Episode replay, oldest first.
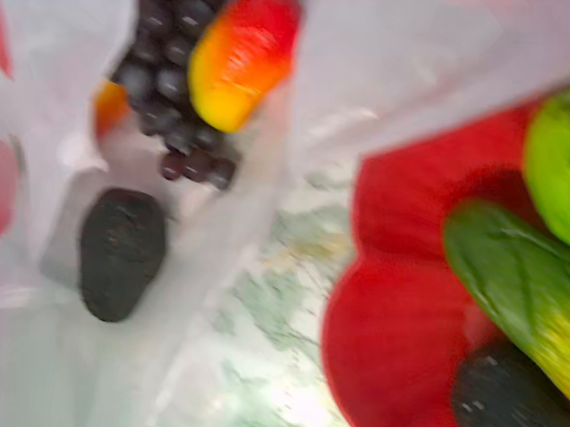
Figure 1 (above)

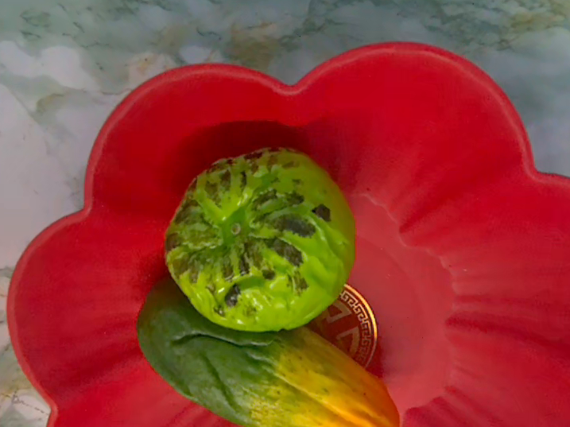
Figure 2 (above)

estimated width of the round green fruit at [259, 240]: 7 centimeters
